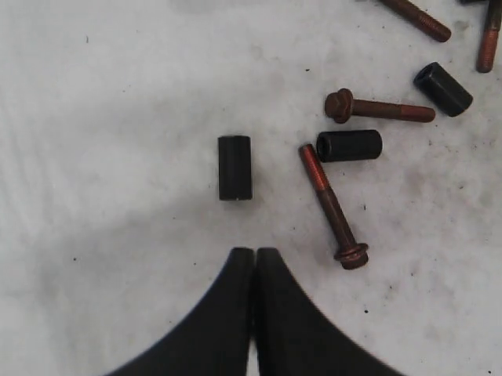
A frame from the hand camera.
In reality, the lone black sleeve at (234, 168) is 1.7 cm wide.
The segment joining the long rusty bolt at (333, 205) and the lone black sleeve at (234, 168) has a length of 6.3 cm.
